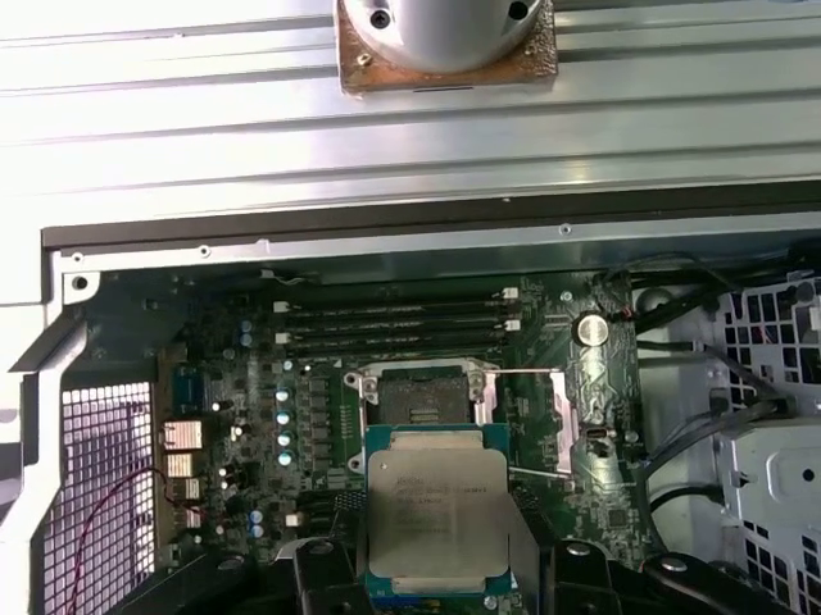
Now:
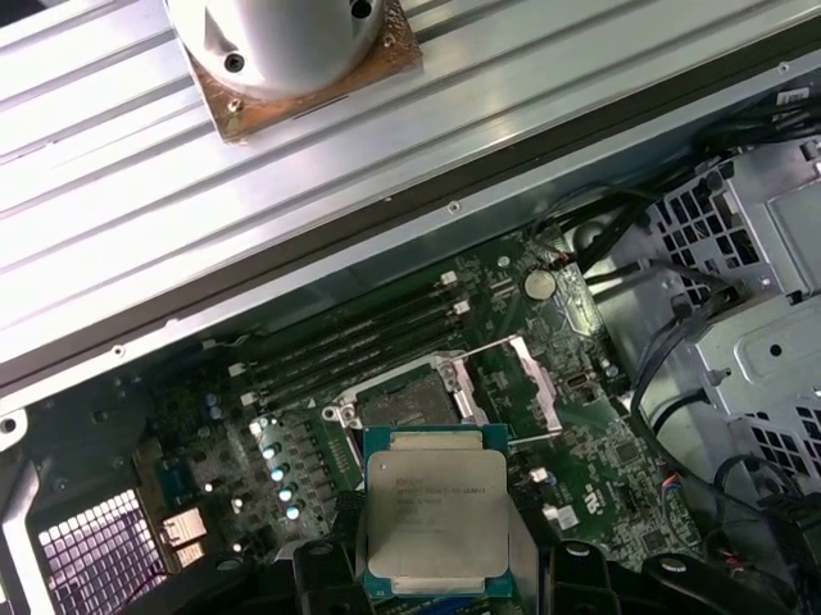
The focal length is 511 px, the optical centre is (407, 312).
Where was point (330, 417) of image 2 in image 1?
[350, 382]
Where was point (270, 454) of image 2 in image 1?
[283, 397]
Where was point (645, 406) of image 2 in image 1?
[651, 482]
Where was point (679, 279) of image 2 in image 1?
[727, 374]
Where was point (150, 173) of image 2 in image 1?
[262, 95]
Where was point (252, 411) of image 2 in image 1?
[281, 351]
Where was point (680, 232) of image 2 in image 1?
[746, 329]
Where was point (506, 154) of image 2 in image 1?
[631, 196]
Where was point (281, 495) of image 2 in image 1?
[279, 438]
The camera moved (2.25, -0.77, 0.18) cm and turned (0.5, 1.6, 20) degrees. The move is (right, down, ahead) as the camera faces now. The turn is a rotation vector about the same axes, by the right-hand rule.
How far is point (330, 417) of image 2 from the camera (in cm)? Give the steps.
Same point in image 1: (350, 382)
Lens distortion: small
Without the rotation = (350, 382) rotated by (-0.5, -1.6, -20) degrees = (364, 404)
Shift in x = 364 - 330 = 34 px
Pixels from centre = 364 - 407 = -43 px
Depth = (focal length * move right - pixels from centre * move ahead) / shift = (511 * 2.25 - (-43) * 0.18) / 34 = (1149.75 - (-7.74)) / 34 = 1157.49 / 34 = 34.0 cm
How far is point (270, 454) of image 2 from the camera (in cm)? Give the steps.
Same point in image 1: (283, 397)
Lens distortion: small
Without the rotation = (283, 397) rotated by (-0.5, -1.6, -20) degrees = (306, 442)
Shift in x = 306 - 270 = 36 px
Pixels from centre = 306 - 407 = -101 px
Depth = (focal length * move right - pixels from centre * move ahead) / shift = (511 * 2.25 - (-101) * 0.18) / 36 = (1149.75 - (-18.18)) / 36 = 1167.93 / 36 = 32.4 cm
